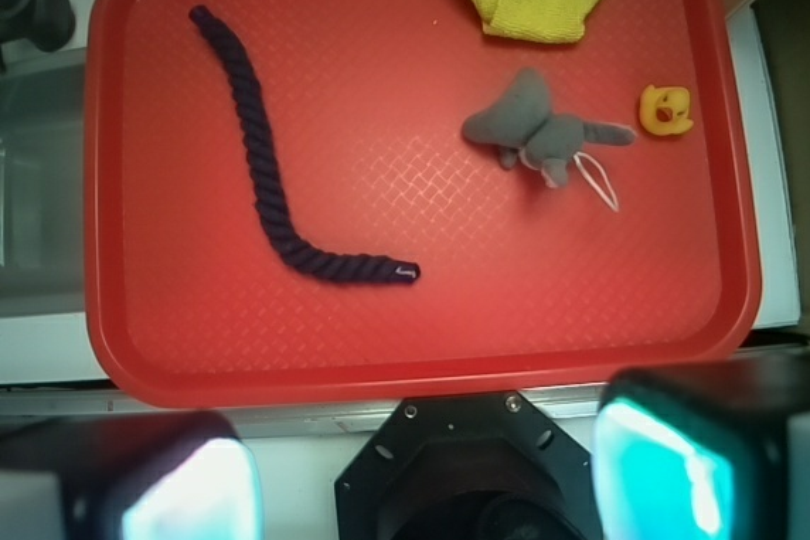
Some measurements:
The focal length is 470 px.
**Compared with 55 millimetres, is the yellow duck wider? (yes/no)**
No

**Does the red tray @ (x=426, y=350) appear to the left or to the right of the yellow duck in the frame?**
left

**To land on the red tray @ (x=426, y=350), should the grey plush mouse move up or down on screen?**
down

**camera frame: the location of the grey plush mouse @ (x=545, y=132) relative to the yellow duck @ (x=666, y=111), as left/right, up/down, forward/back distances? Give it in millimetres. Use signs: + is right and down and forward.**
(-80, +21, -21)

